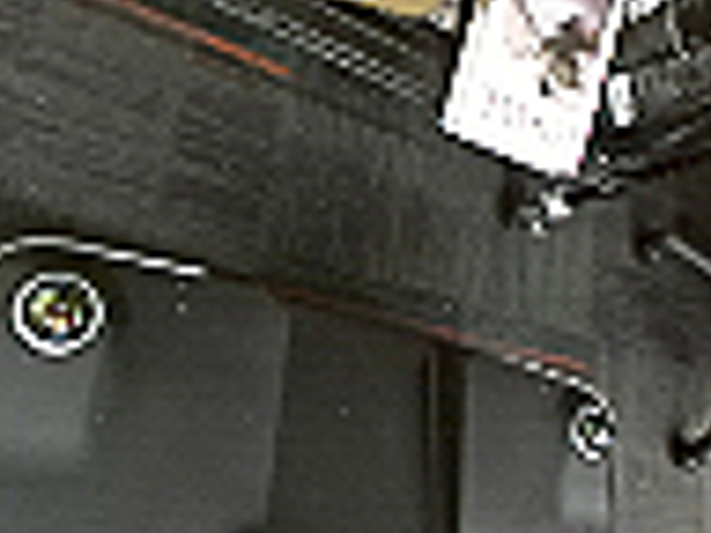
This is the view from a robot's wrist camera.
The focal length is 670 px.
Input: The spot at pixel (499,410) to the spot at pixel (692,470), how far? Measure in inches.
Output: 28.8 in
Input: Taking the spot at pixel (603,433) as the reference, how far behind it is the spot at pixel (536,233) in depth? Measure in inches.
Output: 14.1 in
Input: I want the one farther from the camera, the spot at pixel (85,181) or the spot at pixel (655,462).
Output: the spot at pixel (655,462)
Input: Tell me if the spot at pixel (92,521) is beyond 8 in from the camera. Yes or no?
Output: yes
